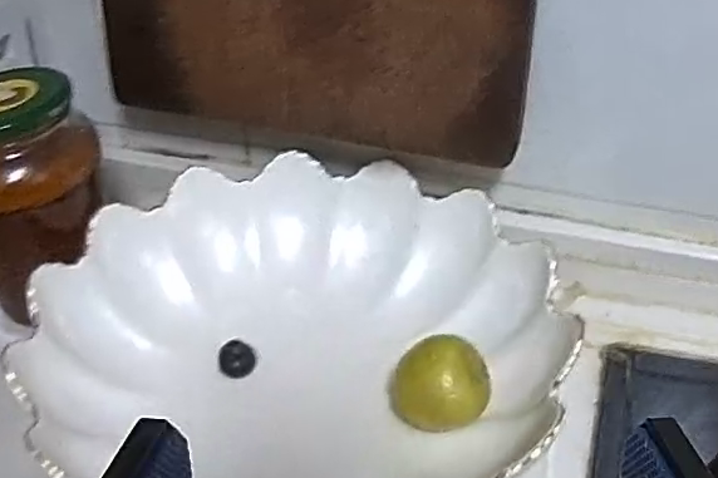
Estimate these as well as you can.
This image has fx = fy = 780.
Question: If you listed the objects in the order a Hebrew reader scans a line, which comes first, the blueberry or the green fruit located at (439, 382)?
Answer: The green fruit

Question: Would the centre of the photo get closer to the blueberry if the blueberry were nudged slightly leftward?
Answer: No

